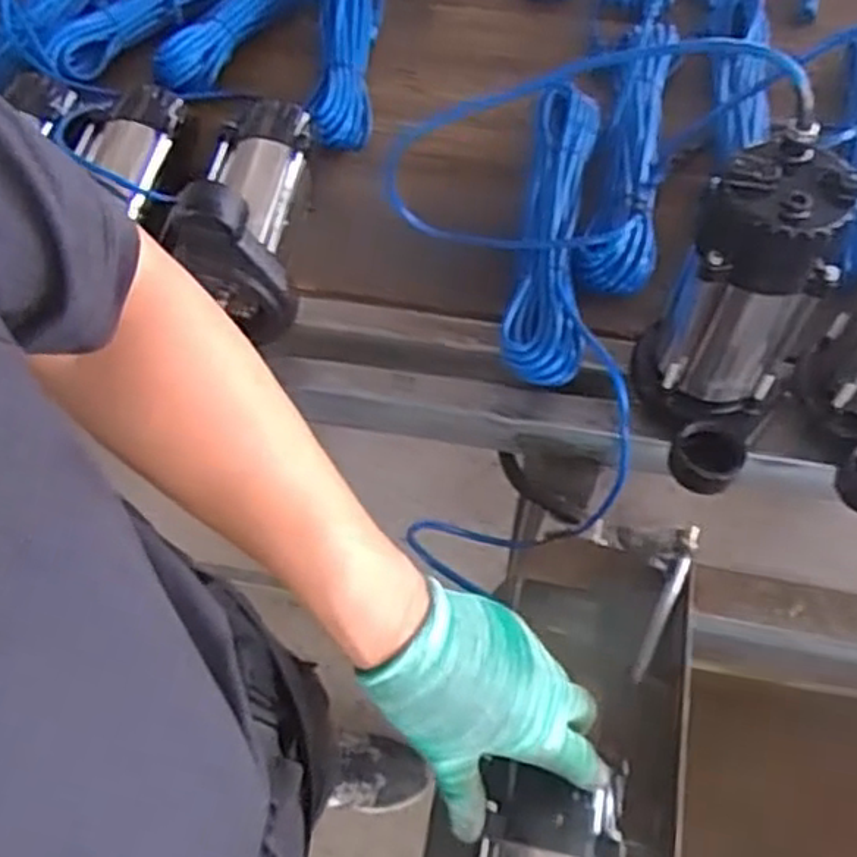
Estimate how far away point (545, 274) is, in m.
0.80
